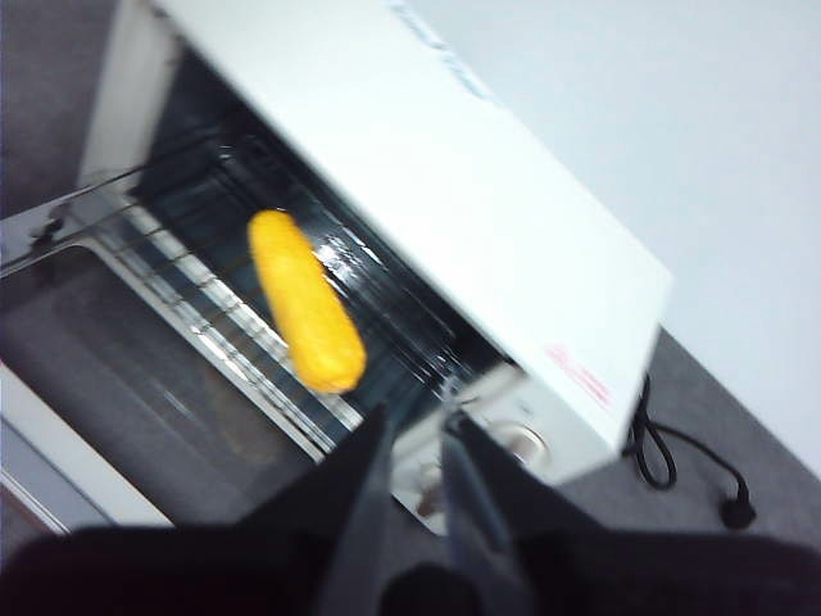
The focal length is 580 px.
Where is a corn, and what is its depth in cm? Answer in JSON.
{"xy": [326, 347], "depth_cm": 34.3}
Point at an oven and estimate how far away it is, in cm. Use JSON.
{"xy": [503, 302], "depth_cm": 31.9}
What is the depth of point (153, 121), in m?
0.350
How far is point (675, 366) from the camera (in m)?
0.788
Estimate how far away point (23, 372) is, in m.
0.354
